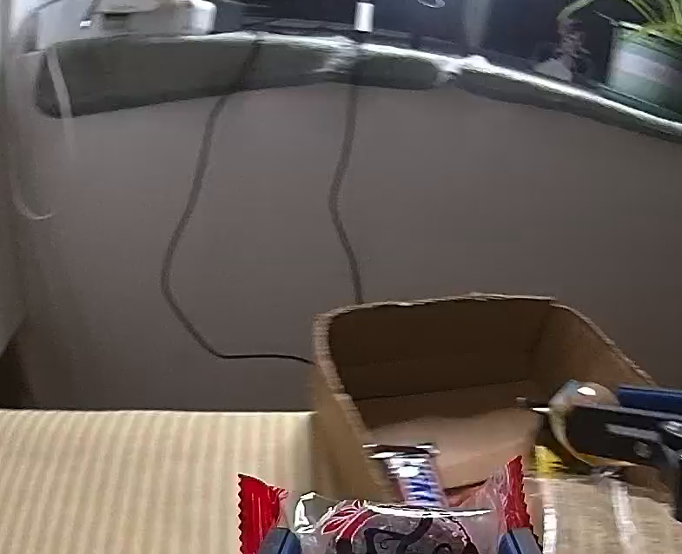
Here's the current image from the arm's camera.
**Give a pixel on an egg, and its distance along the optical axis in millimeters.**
no egg visible

**please estimate depth for the spot at (444, 366)
Measure in millimeters. No need to be exact.**
about 322mm

**Tell me the distance between the spot at (276, 345) and the striped cloth located at (19, 485). Measure in millimeters. No need to be exact.**
about 421mm

